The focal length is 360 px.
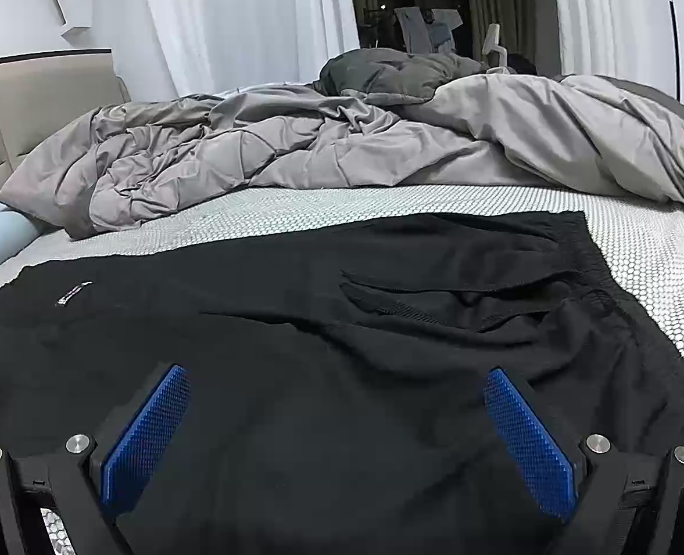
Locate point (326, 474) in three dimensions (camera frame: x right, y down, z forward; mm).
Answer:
(-7, 95, 155)

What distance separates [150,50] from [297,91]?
1455mm

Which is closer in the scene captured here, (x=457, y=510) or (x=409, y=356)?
(x=457, y=510)

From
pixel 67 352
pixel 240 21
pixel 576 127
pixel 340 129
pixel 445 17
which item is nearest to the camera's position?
pixel 67 352

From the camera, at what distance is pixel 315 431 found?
178 millimetres

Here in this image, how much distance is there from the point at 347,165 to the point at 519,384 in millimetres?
638

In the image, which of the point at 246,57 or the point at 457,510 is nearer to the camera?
the point at 457,510

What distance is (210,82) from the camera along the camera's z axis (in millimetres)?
1702

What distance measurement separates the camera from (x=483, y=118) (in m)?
0.59

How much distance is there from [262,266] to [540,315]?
10.73 inches

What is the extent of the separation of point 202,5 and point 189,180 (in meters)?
1.52

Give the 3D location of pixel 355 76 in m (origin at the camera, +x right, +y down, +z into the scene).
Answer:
(0.037, -0.505, 0.805)

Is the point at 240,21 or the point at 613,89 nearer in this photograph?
the point at 613,89

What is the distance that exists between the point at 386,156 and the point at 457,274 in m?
0.41

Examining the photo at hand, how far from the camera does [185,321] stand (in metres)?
0.29

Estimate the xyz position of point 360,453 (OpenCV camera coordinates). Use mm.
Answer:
(9, 86, 162)

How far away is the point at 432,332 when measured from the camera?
23.0 centimetres

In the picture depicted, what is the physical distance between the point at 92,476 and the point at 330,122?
2.666 ft

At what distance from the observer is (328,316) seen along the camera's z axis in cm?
27.6

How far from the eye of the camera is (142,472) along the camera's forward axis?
0.239 ft

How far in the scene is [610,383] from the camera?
0.479ft

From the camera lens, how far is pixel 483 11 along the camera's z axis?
294.6cm

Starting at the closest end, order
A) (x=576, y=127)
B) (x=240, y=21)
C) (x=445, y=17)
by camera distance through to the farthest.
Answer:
(x=576, y=127) < (x=240, y=21) < (x=445, y=17)
